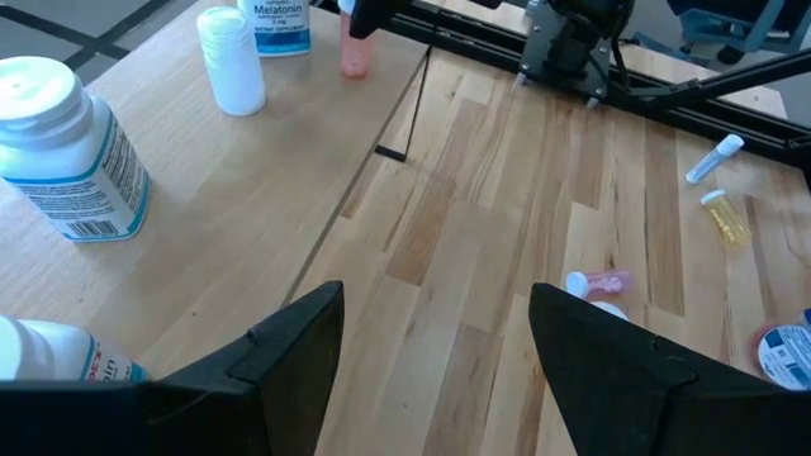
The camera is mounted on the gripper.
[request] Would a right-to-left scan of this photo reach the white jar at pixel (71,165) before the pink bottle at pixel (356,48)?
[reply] no
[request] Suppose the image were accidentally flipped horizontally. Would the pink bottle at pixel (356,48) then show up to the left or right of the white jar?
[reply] left
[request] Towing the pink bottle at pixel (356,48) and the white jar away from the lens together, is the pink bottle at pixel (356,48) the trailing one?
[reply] no
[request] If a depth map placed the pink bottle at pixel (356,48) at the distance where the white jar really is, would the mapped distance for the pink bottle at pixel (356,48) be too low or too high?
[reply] too low
